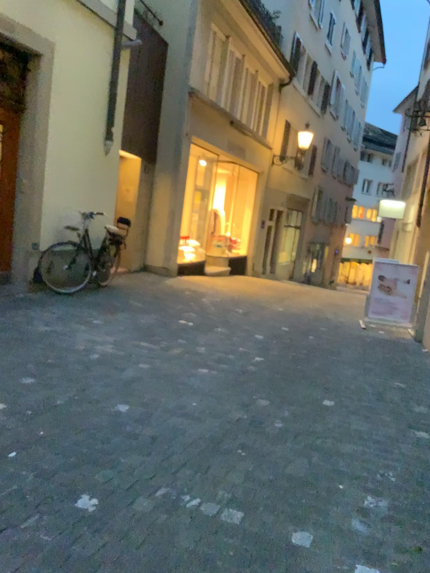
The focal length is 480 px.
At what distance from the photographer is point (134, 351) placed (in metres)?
4.36

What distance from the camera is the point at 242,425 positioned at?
306cm

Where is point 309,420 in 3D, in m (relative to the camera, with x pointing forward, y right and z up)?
(3.25, 0.64, -0.95)

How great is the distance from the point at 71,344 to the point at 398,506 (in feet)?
9.68

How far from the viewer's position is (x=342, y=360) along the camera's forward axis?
16.0 ft

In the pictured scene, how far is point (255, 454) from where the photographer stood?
2688 millimetres

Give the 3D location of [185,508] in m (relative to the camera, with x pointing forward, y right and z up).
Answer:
(2.14, -0.13, -1.01)

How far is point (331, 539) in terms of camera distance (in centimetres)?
203

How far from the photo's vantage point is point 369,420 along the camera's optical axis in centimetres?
336

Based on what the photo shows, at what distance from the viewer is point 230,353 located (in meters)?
4.65

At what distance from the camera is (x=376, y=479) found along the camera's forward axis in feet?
8.40

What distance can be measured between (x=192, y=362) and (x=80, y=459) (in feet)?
6.09

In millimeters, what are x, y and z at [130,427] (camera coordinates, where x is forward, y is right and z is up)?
(2865, -502, -878)

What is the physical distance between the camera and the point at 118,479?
7.59ft

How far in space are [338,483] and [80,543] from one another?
131 centimetres

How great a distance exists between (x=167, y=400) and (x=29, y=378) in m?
1.00

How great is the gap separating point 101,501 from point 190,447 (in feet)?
2.20
